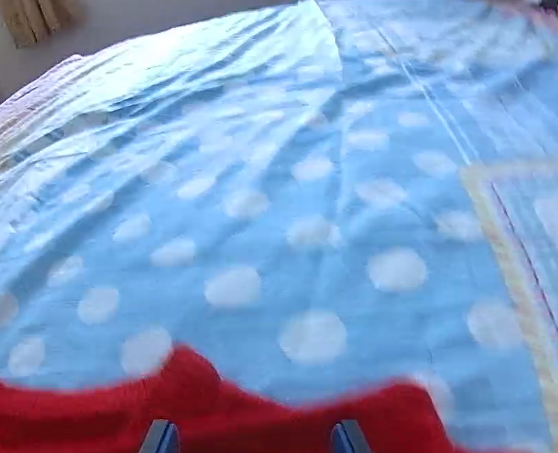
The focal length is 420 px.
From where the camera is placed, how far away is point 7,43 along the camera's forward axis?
1770 mm

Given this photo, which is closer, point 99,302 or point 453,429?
point 453,429

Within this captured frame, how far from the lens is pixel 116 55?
0.926 m

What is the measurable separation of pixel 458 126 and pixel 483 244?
0.153 metres

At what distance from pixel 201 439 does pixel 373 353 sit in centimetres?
8.3

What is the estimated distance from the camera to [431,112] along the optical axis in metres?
0.354

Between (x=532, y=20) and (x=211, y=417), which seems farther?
(x=532, y=20)

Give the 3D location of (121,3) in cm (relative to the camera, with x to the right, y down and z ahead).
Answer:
(-71.7, -112.6, 172.8)

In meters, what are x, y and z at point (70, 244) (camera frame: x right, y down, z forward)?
(-0.159, 0.008, 0.295)

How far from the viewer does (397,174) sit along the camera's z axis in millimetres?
280

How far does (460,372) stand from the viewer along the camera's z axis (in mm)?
160

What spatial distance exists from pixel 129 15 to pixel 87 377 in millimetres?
2029

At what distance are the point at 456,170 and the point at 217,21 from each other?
0.920 m

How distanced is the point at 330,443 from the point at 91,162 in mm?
378

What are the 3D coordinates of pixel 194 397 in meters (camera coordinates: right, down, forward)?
(-0.036, 0.072, 0.165)

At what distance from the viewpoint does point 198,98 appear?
1.586 feet

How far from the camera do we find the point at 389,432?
0.439 ft

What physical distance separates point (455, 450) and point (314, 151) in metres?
0.239

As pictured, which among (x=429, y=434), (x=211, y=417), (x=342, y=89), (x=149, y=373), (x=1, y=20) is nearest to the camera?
(x=429, y=434)

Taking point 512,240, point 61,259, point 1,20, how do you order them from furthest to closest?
point 1,20
point 61,259
point 512,240

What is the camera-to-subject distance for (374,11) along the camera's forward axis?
0.812 m

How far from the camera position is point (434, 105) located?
0.366m

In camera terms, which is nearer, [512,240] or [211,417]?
[211,417]
